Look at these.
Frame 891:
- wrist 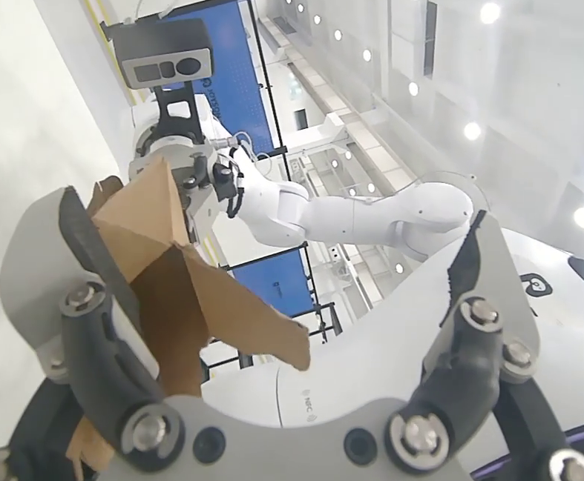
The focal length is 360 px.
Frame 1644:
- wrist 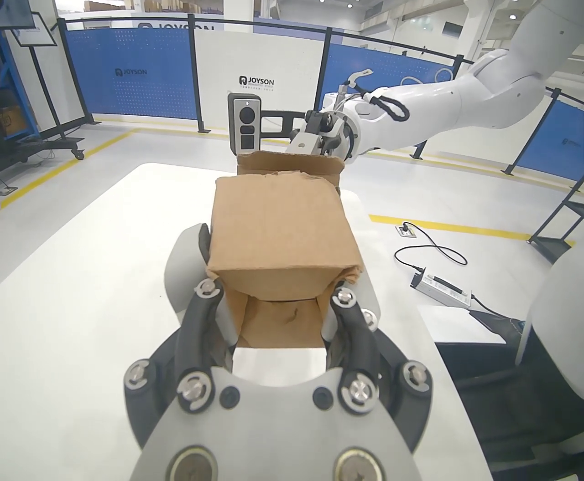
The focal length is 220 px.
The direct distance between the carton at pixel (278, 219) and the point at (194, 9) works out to 4.81 meters.
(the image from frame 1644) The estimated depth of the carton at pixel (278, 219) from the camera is 0.11 meters.
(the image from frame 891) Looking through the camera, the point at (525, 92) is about 3.95 meters away.
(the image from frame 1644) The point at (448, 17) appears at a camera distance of 3.30 meters.
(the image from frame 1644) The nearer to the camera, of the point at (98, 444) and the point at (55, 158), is the point at (98, 444).
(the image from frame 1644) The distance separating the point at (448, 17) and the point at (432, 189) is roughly 3.78 meters.
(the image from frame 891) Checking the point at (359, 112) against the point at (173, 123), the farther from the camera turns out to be the point at (359, 112).
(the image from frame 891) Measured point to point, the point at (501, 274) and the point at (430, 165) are 6.17 meters apart.
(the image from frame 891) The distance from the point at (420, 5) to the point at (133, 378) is 5.98 meters.
